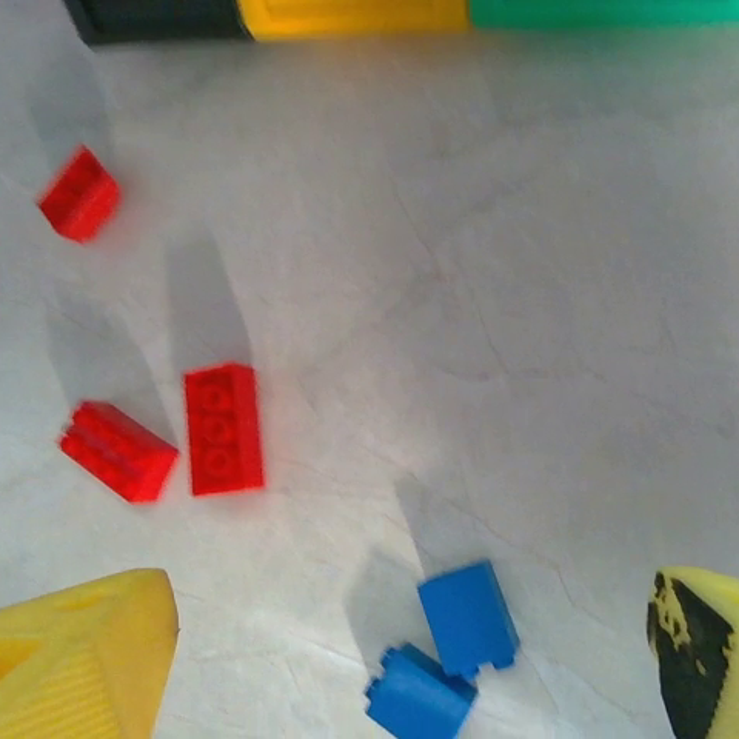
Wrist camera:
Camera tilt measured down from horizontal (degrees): 66 degrees
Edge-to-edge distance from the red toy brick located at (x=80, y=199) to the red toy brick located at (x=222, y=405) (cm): 13 cm
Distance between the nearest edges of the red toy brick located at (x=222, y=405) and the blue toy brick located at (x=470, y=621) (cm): 9 cm
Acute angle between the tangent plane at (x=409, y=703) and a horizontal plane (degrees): 0 degrees
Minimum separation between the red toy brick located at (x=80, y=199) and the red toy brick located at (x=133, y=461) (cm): 10 cm
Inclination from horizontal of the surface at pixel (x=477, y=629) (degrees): 1 degree
